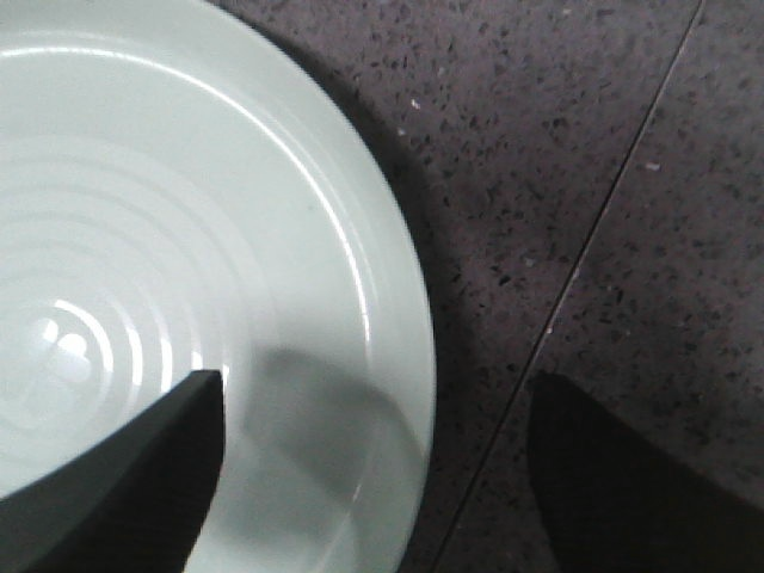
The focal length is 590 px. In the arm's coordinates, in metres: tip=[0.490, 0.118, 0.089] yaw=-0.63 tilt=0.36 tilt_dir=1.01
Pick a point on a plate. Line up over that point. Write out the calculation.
Plate: at (199, 215)
Spot straight below the gripper: (381, 383)
Offset right in the picture ≈ -0.049 m
Offset up in the picture ≈ 0.041 m
Picture right, in the arm's axes = (cos(yaw), sin(yaw)) = (cos(-0.63), sin(-0.63)) = (0.808, -0.589)
Picture up, in the arm's axes = (-sin(yaw), cos(yaw)) = (0.589, 0.808)
Move = offset right × picture right + offset up × picture up = -0.049 × (0.808, -0.589) + 0.041 × (0.589, 0.808) = (-0.015, 0.062) m
New position = tip + move = (0.490, 0.118) + (-0.015, 0.062) = (0.475, 0.180) m
Length of the move = √((-0.015)² + 0.062²) = 0.064 m
Lined up before moving (within 0.02 m)? 0.064 ≥ 0.02, so no
